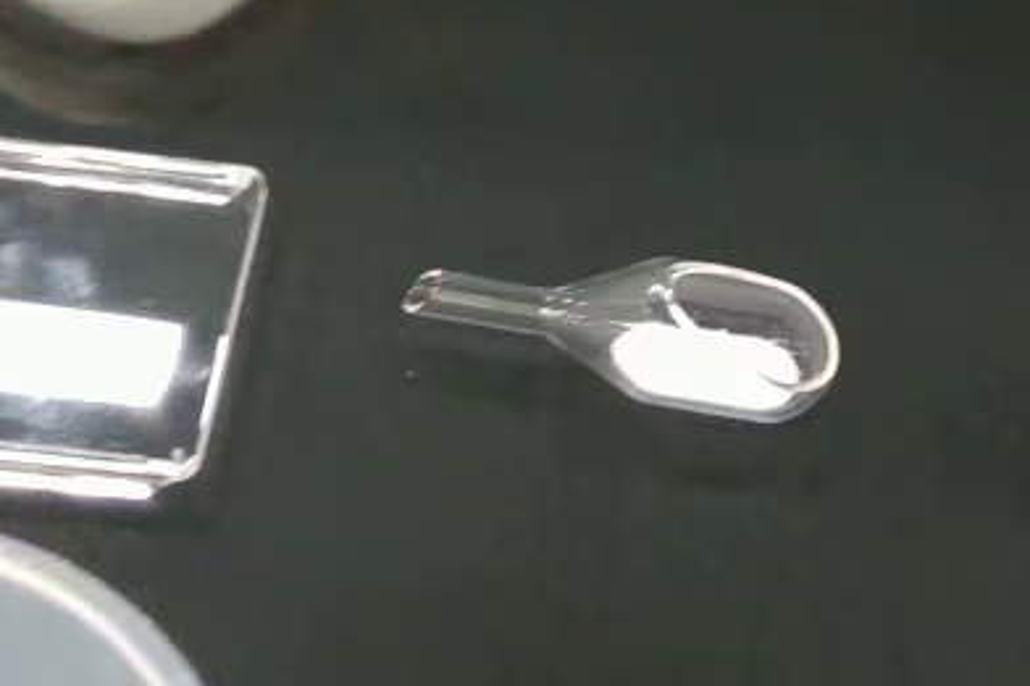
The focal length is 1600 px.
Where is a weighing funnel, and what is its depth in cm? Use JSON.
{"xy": [692, 345], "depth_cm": 39.5}
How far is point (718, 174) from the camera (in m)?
0.439
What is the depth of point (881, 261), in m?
0.428
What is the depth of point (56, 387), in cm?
38.3
